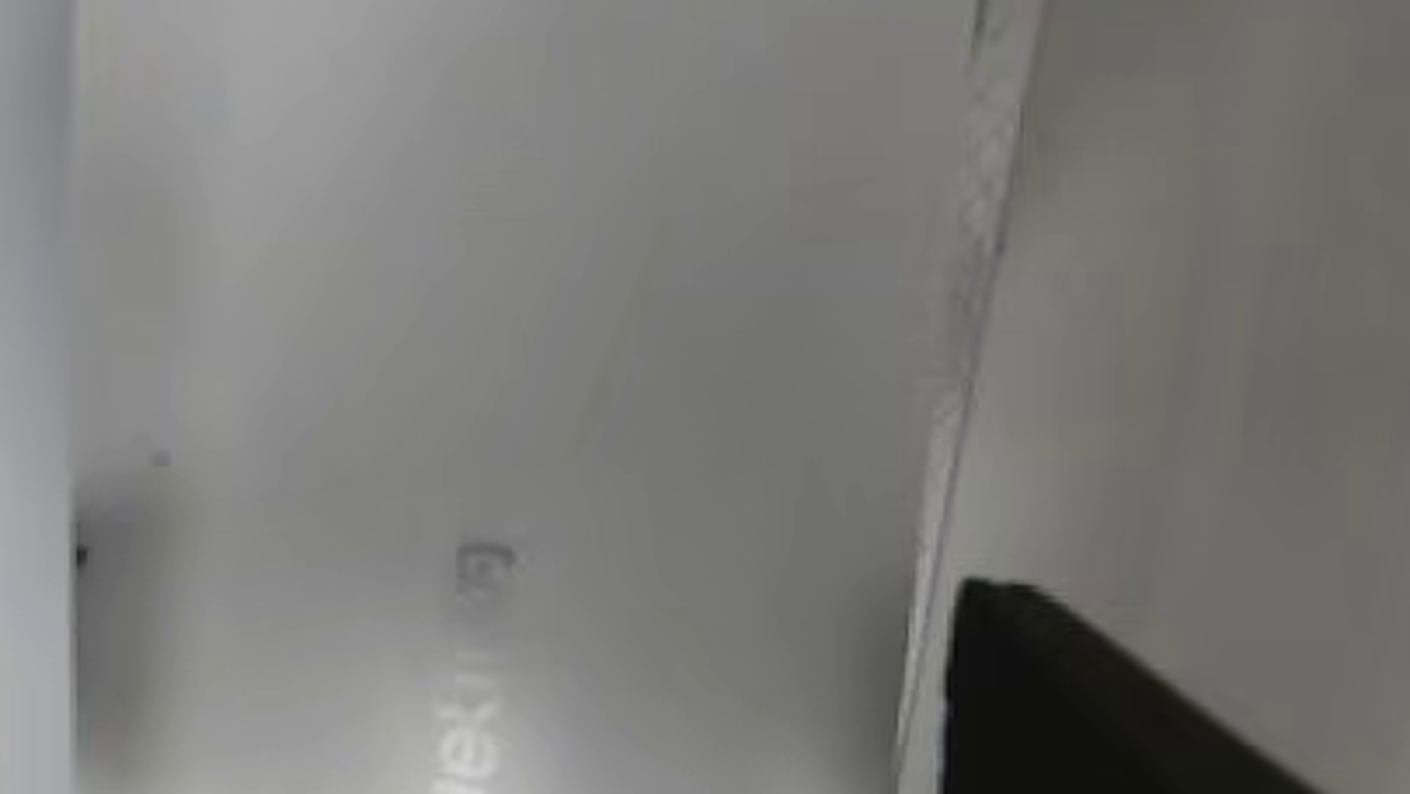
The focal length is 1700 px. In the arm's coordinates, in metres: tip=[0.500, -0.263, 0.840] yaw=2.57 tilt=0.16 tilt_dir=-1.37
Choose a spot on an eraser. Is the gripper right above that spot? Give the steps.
Eraser: pixel (513, 520)
Where the gripper would land: (450, 691)
Offset right in the picture ≈ 0.004 m
Offset up in the picture ≈ 0.014 m
Picture right, in the arm's axes = (cos(yaw), sin(yaw)) = (cos(2.57), sin(2.57)) = (-0.841, 0.541)
Picture up, in the arm's axes = (-sin(yaw), cos(yaw)) = (-0.541, -0.841)
Move = offset right × picture right + offset up × picture up = 0.004 × (-0.841, 0.541) + 0.014 × (-0.541, -0.841) = (-0.011, -0.010) m
New position = tip + move = (0.500, -0.263) + (-0.011, -0.010) = (0.489, -0.273) m
Distance to move = √((-0.011)² + (-0.010)²) = 0.015 m
Lined up (within 0.02 m)? 0.015 < 0.02, so yes
